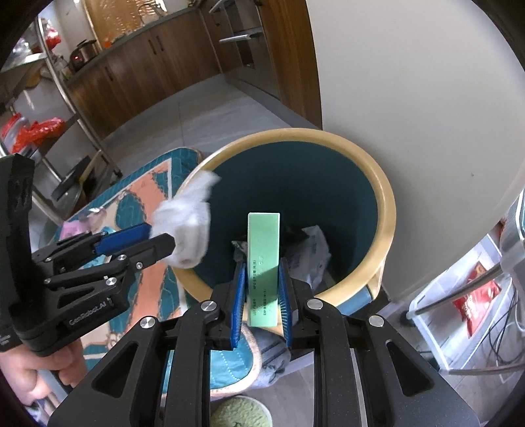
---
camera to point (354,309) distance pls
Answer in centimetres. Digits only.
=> 13.6
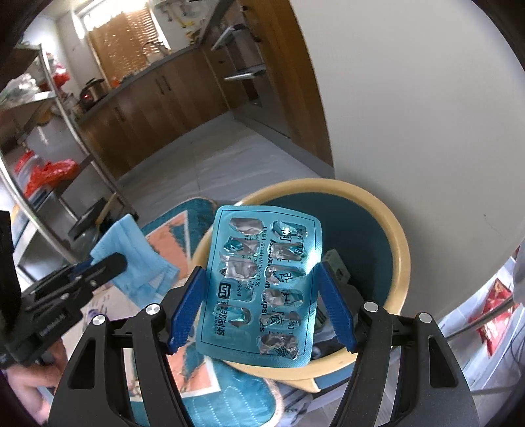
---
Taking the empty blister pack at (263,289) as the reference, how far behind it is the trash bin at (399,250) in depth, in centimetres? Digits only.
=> 6.2
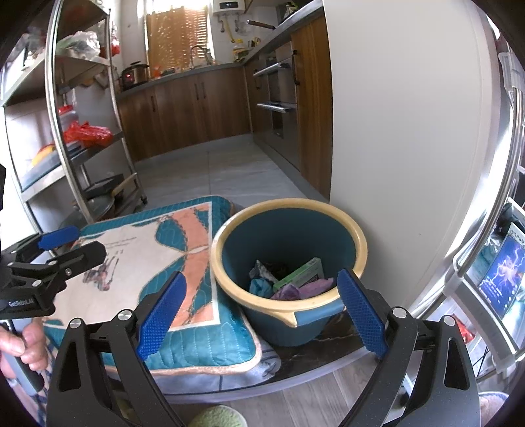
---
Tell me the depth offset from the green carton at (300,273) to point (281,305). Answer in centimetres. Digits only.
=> -19.1
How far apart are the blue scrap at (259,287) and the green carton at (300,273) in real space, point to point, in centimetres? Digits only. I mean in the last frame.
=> 9.3
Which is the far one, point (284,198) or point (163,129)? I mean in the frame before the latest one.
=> point (163,129)
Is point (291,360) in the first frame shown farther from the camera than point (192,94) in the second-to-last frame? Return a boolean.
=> false
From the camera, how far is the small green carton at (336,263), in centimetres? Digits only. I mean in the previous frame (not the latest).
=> 33.9
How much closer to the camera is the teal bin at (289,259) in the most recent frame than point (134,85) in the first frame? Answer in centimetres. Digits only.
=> 61.4
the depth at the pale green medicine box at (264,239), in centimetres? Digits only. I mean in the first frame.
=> 11.1
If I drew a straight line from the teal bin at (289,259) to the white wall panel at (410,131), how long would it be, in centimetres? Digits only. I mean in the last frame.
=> 38.0
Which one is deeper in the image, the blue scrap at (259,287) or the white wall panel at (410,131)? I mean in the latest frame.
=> blue scrap
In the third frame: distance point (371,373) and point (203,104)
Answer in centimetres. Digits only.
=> 193.0
